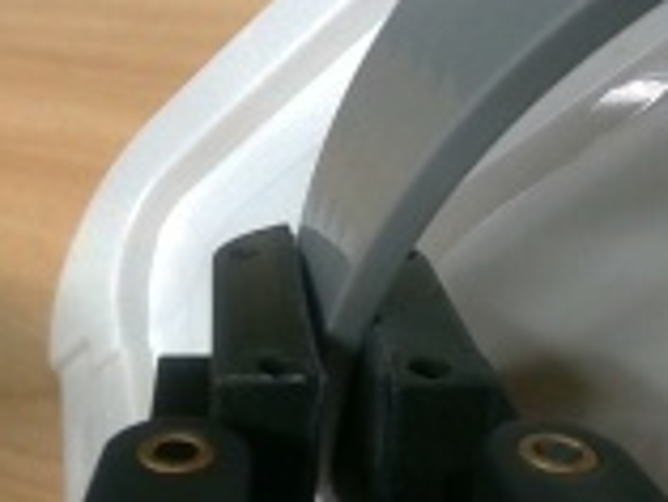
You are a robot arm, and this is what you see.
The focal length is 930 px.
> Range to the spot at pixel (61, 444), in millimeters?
around 170 millimeters
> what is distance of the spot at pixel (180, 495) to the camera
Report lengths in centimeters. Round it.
around 7 centimeters
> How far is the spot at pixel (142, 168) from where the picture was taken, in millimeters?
around 194 millimeters
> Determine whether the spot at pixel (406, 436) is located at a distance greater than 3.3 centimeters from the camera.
yes
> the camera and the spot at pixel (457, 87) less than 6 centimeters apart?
no
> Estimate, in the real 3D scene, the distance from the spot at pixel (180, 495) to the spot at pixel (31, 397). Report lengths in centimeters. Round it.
around 12 centimeters
